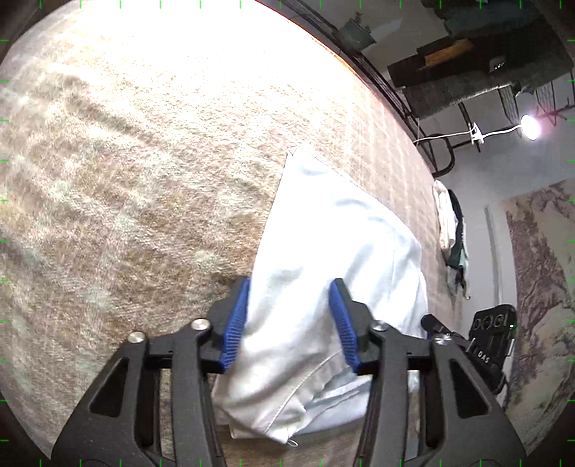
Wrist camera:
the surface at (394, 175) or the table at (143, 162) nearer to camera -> The table at (143, 162)
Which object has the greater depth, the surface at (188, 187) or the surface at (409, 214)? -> The surface at (409, 214)
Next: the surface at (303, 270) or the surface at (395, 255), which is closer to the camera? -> The surface at (303, 270)
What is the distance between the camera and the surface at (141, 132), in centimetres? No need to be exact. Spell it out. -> Ten centimetres
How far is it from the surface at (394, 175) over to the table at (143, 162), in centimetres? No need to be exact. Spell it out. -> Thirty centimetres
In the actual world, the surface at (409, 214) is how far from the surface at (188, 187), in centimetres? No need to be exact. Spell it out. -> Thirty centimetres
